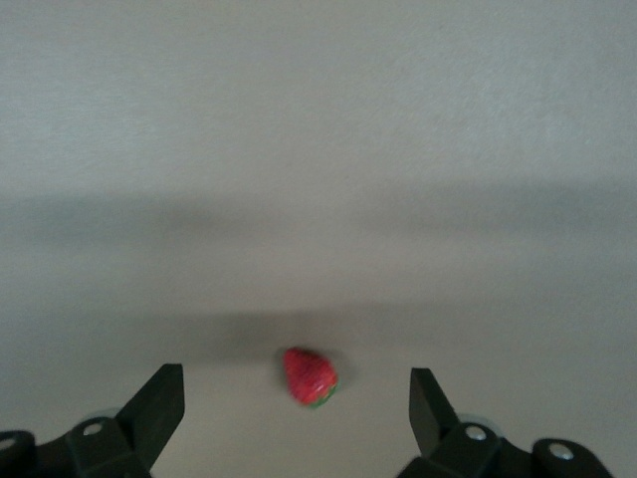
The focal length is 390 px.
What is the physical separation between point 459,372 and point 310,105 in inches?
7.76

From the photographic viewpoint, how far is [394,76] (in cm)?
21.6

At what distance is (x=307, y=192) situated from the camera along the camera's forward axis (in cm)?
22.8

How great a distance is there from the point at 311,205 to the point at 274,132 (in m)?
0.047

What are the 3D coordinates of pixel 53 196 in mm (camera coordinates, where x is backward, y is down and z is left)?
(-221, -27, 156)

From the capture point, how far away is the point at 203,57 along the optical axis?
0.209 m

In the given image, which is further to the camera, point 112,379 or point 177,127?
point 112,379

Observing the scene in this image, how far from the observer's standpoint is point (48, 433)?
25.3cm

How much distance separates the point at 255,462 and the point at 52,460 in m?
0.191

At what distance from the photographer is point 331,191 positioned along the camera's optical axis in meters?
0.229

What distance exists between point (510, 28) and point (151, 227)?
23.4 cm

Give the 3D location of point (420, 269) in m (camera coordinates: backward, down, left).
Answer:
(-0.242, 0.016, -0.062)

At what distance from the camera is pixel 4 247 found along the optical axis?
0.226 meters

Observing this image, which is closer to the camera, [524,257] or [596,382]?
[524,257]

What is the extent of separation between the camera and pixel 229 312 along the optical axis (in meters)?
0.242

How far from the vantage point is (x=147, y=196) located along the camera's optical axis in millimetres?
224

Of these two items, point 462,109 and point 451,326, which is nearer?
point 462,109

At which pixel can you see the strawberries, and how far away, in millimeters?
[310,377], 230 millimeters
